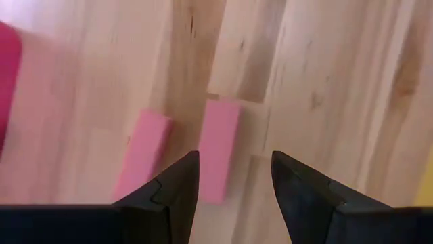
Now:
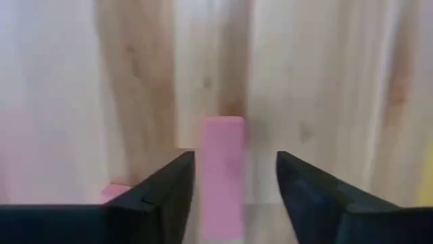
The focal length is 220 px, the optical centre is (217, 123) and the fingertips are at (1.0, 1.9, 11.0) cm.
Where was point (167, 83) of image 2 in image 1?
[212, 39]
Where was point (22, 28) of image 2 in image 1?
out of view
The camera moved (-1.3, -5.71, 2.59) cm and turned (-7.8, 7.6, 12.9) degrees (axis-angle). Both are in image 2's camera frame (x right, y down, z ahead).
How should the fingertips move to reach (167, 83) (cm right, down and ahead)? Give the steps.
In image 1: (212, 39)
Lens distortion: small
With the camera's turn undone = (212, 39) rotated by (7.8, -7.6, -12.9) degrees = (158, 8)
Disparity in y = 8 - 83 = -75 px
Pixels from centre = 8 - 123 = -115 px
Depth = (focal length * move down - pixels from centre * move ahead) / disparity = (220 * (-5.71) - (-115) * 2.59) / (-75) = (-1256.2 - (-297.85)) / (-75) = -958.35 / (-75) = 12.8 cm
Right of the camera = (x - centre x) * depth / focal length = (167 - 217) * 12.8 / 220 = -2.9 cm
Down from the camera = (y - centre y) * depth / focal length = (83 - 123) * 12.8 / 220 = -2.3 cm
Offset = (right, down, depth) - fingertips = (-2.9, -2.3, 12.8) - (1.0, 1.9, 11.0) = (-3.9, -4.2, 1.8) cm
Between the fingers? no
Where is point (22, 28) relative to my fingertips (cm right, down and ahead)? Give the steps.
In image 1: out of view, so can't triangulate
Depth by eye ≈ 11.8 cm
Right of the camera ≈ -10.6 cm
Down from the camera ≈ -5.2 cm
Offset = (right, down, depth) - fingertips = (-10.6, -5.2, 11.8) - (1.0, 1.9, 11.0) = (-11.6, -7.1, 0.8) cm
Between the fingers? no
